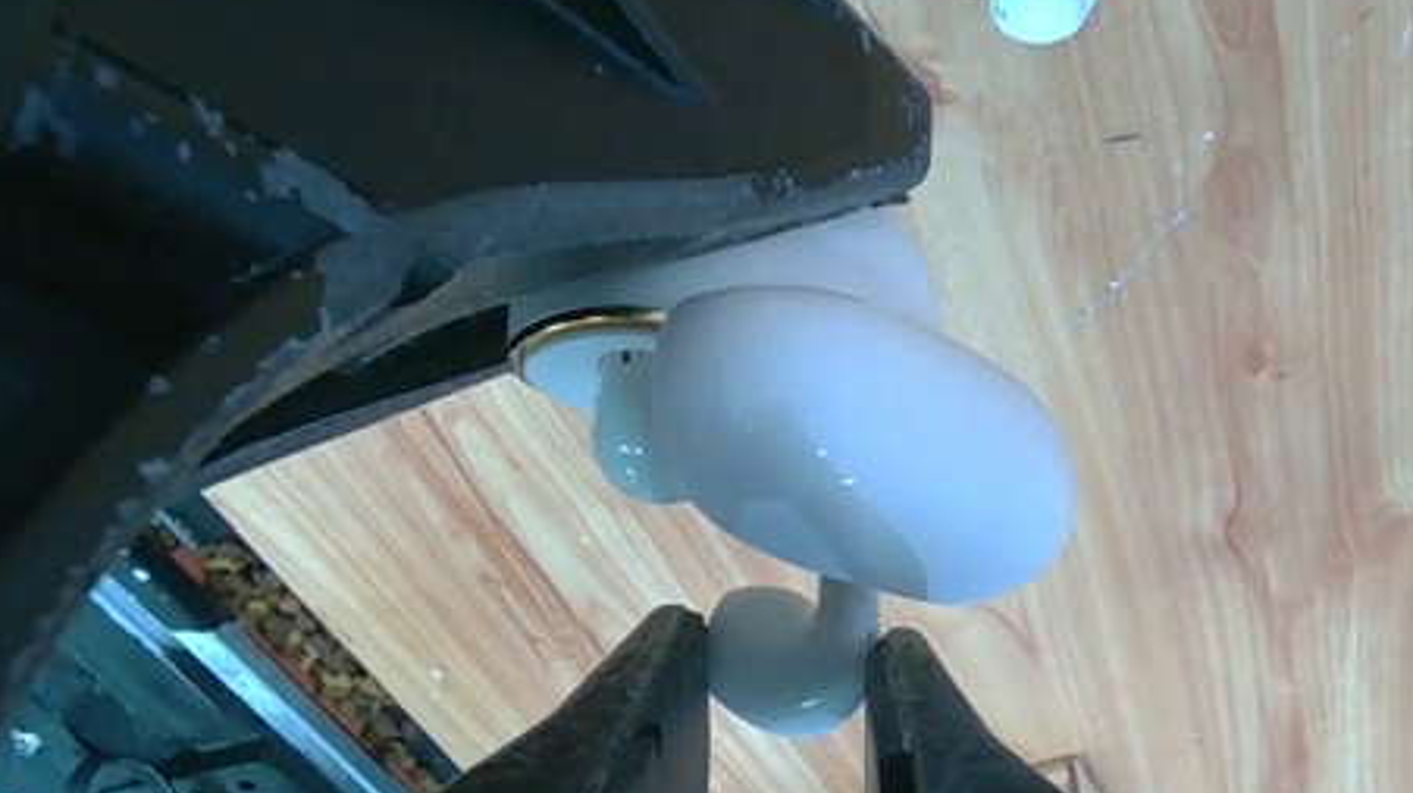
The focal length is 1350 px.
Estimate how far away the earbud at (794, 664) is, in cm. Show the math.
Physical size ≈ 1.5 cm
Edges: (794, 593), (794, 738)
Apparent size = 738 - 593 = 145 px
Distance from the camera = focal length × physical size / apparent size = 1350 × 1.5 / 145 = 14.0 cm
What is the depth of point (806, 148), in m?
0.12
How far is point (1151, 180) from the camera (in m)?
0.28
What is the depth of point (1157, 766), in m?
0.44
